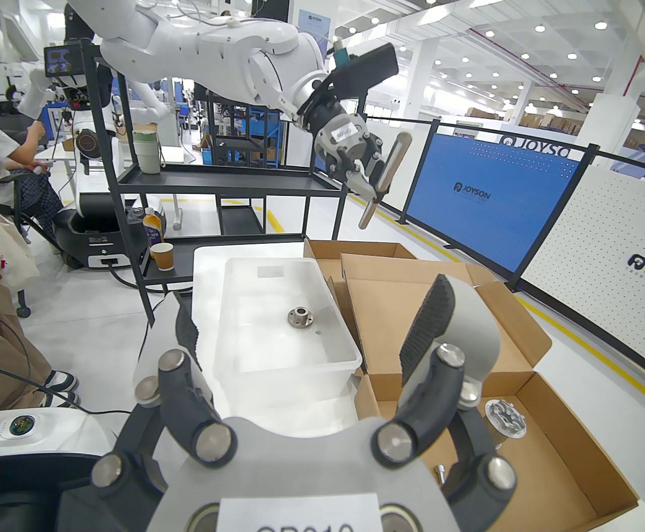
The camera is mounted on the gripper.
Work out which of the spot at pixel column 319, row 357 and the spot at pixel column 145, row 466 is closer to the camera.
The spot at pixel column 145, row 466
What's the camera's distance to the spot at pixel column 578, row 247 in cm?
152.0 cm
Which is farther from the spot the photo was taken from, the spot at pixel column 446, row 189 or the spot at pixel column 505, row 297?
The spot at pixel column 446, row 189
distance from camera to the spot at pixel column 541, row 480 in cm?
29.7 cm
What's the range from the camera to the spot at pixel column 441, row 195 in cm?
248.5 cm
